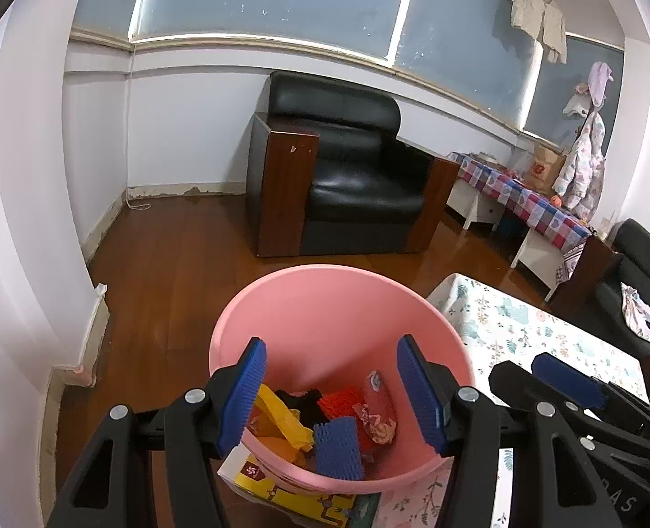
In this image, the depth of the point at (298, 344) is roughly 0.3 metres.
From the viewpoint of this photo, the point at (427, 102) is 1.6 metres away.
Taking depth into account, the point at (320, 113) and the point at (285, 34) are 0.6 metres apart.
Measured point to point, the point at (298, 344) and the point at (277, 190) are 0.8 metres apart.
